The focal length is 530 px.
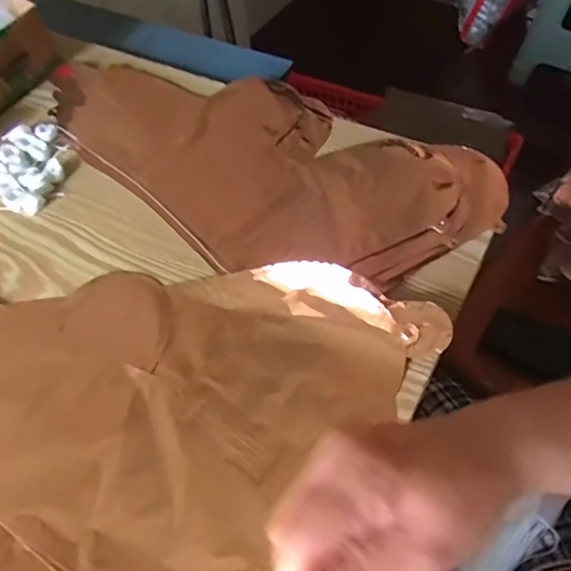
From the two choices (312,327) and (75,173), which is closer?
(312,327)

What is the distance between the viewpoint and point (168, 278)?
44.7 centimetres

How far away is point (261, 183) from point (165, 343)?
0.610ft

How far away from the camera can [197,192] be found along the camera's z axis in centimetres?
50.4

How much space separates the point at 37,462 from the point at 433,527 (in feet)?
0.93

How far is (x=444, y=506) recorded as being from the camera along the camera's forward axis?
0.691 ft

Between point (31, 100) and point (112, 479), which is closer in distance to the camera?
point (112, 479)

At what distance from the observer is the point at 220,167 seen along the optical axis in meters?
0.53

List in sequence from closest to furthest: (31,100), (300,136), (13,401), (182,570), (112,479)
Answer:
(182,570) → (112,479) → (13,401) → (300,136) → (31,100)

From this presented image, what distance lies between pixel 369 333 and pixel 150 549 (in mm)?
201

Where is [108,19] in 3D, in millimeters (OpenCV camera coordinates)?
(-237, -356, 715)

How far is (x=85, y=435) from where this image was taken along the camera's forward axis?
1.240 ft

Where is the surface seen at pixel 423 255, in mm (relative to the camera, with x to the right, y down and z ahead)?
(113, -25, 439)

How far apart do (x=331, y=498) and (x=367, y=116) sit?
878 millimetres

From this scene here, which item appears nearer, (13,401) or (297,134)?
(13,401)

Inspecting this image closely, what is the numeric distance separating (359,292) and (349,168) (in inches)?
6.24

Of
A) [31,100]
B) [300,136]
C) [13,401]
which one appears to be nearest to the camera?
[13,401]

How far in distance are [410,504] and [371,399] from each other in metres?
0.16

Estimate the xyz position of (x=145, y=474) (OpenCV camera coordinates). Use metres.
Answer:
(-0.094, 0.127, 0.357)

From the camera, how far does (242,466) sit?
354mm

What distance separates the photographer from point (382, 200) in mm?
481

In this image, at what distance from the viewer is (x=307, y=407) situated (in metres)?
0.37

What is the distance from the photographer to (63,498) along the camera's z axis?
0.35 m
